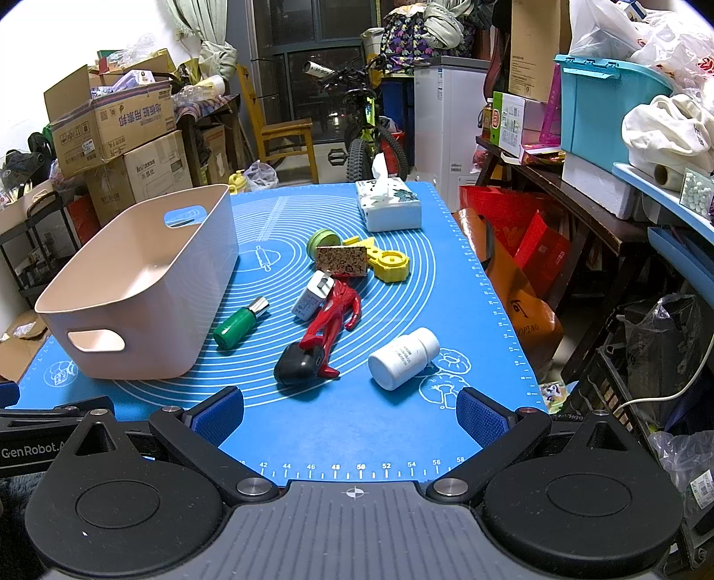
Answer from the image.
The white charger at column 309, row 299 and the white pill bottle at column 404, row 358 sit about 13 cm from each other.
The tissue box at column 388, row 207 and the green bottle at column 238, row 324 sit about 30 cm from each other.
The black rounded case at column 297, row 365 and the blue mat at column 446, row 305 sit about 19 cm from each other.
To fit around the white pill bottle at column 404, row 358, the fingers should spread 4 cm.
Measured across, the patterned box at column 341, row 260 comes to 4 cm.
